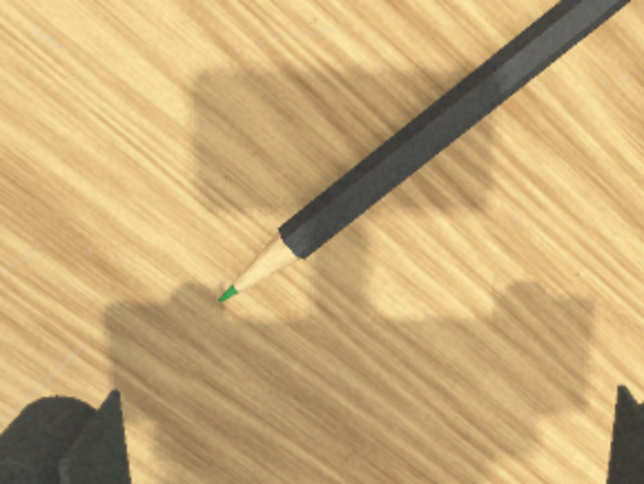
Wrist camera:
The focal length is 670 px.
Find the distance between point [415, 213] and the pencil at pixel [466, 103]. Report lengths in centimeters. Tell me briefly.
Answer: Best guess: 3.2 cm.
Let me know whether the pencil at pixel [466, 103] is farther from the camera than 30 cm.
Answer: nope
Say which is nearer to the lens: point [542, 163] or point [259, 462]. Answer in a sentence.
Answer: Point [542, 163] is in front.
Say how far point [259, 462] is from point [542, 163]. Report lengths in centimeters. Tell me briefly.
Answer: ~11.5 cm
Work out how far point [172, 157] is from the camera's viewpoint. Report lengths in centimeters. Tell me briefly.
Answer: Maybe 17.2 cm.
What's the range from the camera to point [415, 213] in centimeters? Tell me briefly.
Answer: Approximately 17.3 cm.
